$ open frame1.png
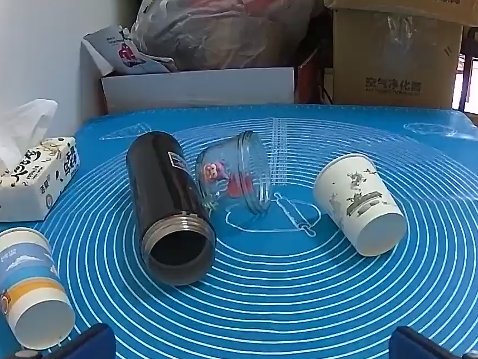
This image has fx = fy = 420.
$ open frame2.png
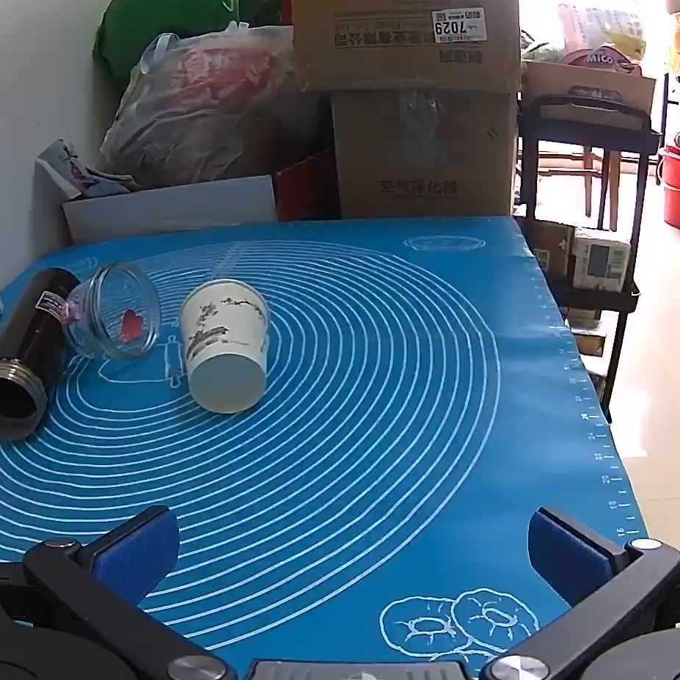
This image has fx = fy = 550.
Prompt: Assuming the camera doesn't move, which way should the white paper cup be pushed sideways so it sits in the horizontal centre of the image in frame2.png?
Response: right

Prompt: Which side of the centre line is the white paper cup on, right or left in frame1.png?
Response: right

